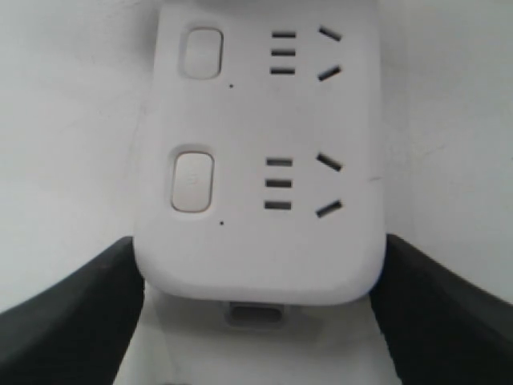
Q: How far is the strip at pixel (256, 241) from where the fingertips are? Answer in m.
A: 0.026 m
